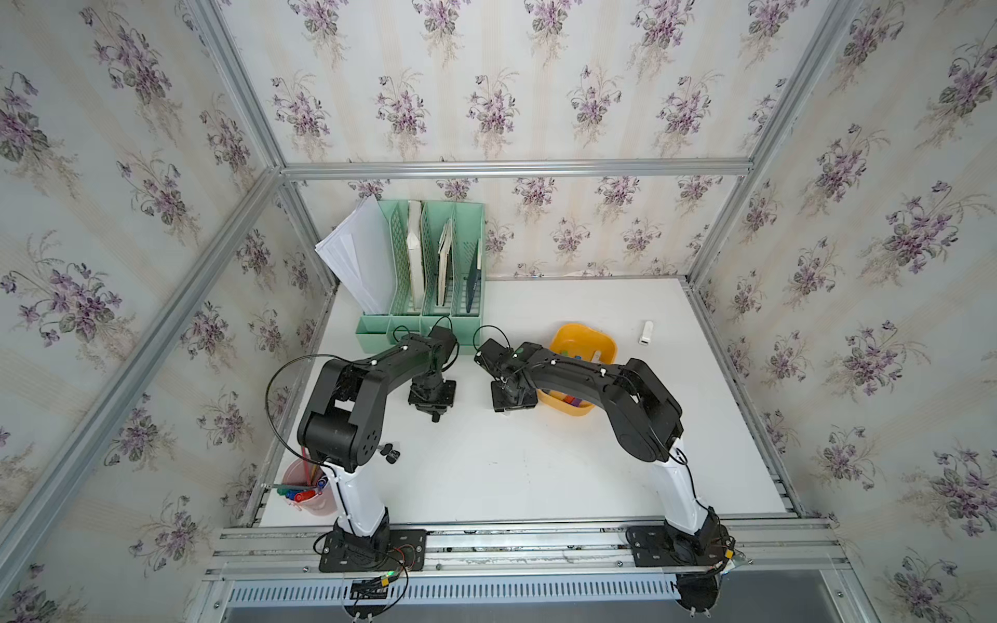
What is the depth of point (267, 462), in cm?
90.7
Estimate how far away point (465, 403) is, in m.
0.956
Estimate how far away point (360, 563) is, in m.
0.680
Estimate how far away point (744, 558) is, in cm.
71.4
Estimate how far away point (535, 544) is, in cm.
76.8
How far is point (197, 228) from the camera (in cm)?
72.4
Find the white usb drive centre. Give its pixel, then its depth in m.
(495, 421), 0.924 m
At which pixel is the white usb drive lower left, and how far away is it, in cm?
(434, 457), 102.6 cm
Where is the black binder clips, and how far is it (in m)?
(392, 457), 0.858 m
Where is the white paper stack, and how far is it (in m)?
(361, 252), 0.965 m
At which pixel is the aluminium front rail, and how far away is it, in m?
(482, 553), 0.755 m
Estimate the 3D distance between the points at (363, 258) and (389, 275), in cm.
13.3
